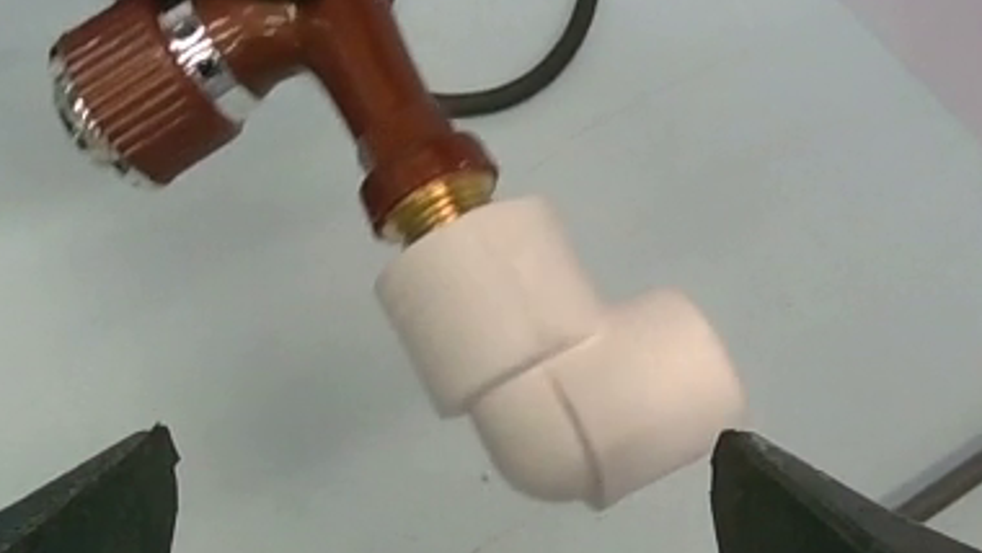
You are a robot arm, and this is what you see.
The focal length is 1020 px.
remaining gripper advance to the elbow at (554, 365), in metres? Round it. 0.03
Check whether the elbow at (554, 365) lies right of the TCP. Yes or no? Yes.
